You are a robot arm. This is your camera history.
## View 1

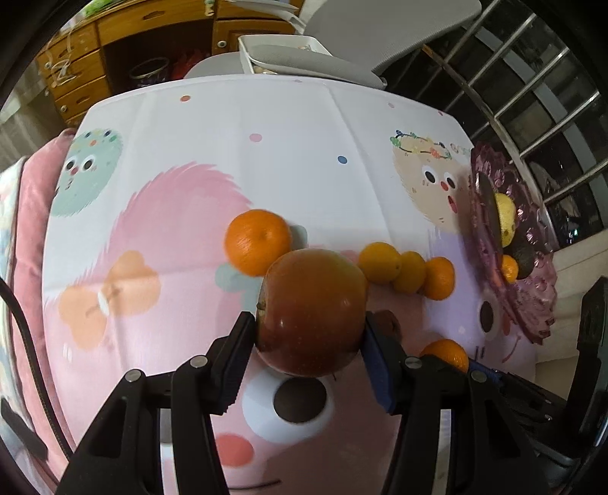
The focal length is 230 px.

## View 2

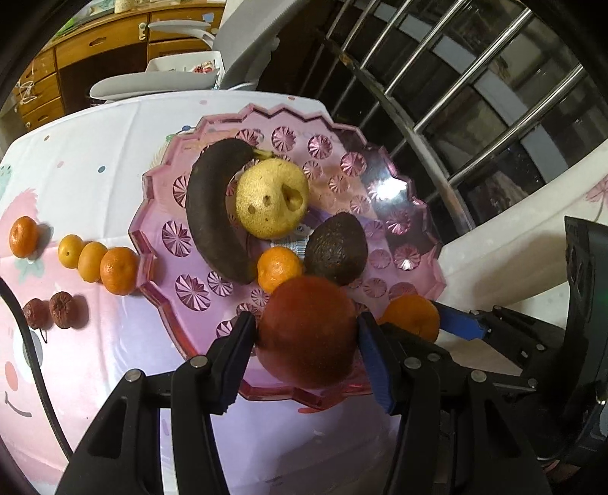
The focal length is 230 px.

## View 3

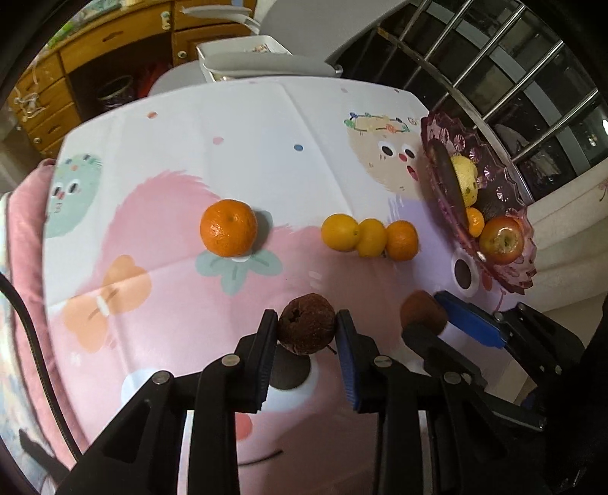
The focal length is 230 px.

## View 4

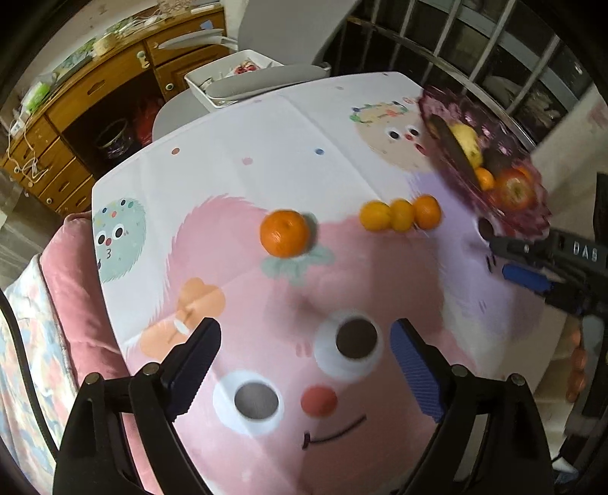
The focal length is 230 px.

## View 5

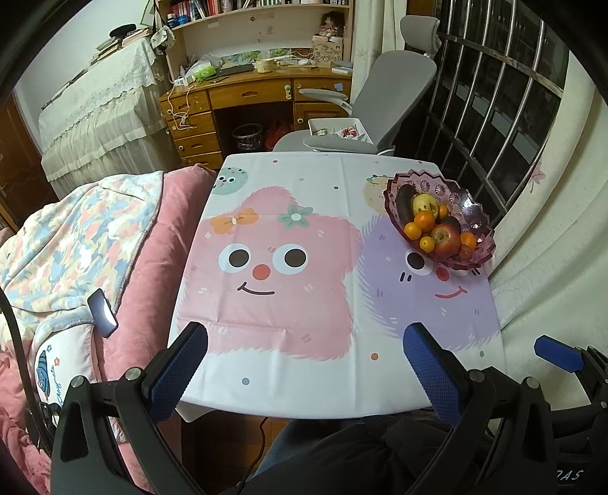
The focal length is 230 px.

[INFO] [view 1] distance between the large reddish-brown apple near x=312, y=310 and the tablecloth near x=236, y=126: 8.1 in
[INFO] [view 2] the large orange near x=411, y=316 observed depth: 5.5 in
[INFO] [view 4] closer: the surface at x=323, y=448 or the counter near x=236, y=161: The surface at x=323, y=448
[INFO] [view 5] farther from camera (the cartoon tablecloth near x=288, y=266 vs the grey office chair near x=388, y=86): The grey office chair
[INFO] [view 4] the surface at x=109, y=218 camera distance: 9.1 in
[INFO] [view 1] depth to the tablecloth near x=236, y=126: 8.0 in
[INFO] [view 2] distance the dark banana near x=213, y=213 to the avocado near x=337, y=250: 4.0 in
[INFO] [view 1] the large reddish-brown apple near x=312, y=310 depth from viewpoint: 3.6 in
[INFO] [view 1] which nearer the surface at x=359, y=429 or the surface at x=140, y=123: The surface at x=359, y=429
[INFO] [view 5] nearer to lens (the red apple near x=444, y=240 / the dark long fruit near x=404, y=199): The red apple
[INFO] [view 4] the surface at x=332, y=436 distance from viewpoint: 6.9 in
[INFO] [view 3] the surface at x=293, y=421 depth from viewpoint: 6.4 in
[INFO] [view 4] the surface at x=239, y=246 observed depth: 9.0 in
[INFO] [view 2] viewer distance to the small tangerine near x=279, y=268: 7.1 in
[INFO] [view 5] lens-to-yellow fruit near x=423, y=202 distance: 17.4 in
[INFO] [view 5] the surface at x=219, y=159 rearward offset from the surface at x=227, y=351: 42.6 in
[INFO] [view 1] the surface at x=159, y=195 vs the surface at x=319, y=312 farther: The surface at x=159, y=195
